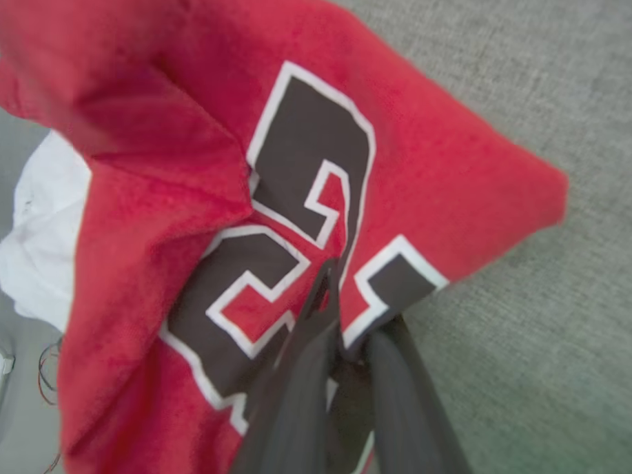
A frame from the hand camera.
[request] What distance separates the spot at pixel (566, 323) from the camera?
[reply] 0.077m
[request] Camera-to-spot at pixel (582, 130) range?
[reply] 0.076m
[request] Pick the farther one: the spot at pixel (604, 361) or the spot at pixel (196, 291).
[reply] the spot at pixel (196, 291)
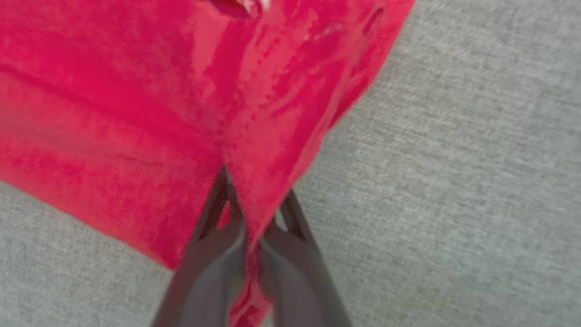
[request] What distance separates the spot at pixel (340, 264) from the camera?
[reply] 0.121m
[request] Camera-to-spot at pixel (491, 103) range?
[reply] 0.110m
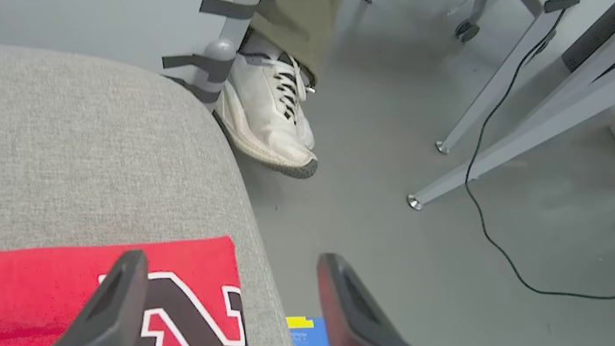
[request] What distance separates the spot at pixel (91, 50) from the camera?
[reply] 0.505m
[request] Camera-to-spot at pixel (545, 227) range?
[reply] 1.234m
